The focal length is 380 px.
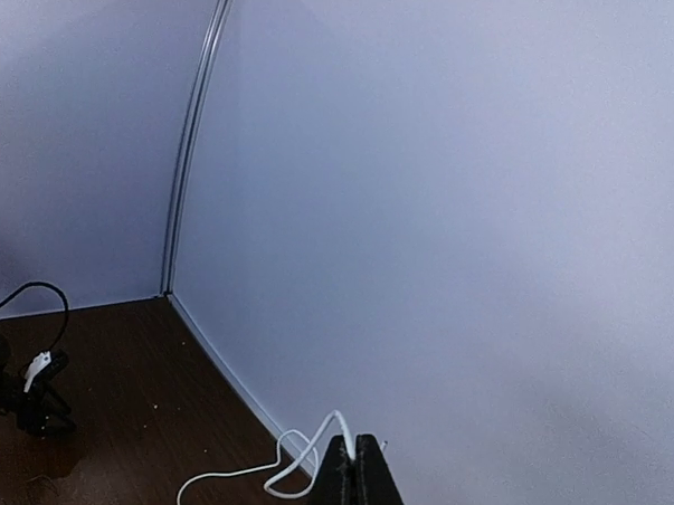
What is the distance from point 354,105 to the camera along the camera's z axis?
20.57 inches

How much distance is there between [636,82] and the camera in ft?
0.879

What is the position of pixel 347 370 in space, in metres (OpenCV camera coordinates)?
(0.015, 0.185, 0.575)

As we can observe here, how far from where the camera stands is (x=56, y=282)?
779 millimetres

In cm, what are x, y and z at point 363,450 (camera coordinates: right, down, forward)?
(0.6, 4.7, 8.1)

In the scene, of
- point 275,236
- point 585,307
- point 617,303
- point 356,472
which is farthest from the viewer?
point 275,236

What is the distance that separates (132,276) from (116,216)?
7.49 inches

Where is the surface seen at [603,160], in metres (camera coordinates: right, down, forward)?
(0.266, -0.093, 0.308)

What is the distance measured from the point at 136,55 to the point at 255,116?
13.36 inches

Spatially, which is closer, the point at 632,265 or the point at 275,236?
the point at 632,265

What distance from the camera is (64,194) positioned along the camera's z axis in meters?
0.715

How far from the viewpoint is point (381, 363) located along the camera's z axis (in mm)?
528

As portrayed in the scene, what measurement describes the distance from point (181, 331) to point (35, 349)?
37.2cm

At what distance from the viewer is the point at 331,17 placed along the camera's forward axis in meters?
0.536

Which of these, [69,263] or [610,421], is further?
[69,263]

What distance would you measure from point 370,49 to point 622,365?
20.31 inches

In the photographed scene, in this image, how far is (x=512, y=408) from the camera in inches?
15.54

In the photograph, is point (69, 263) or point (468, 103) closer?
point (468, 103)

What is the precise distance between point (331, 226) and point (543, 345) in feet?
1.132

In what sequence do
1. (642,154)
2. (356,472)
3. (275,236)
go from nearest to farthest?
(356,472), (642,154), (275,236)

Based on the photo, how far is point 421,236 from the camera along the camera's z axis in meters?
0.468

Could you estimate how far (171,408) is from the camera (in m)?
0.661

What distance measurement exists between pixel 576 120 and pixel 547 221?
0.114 meters
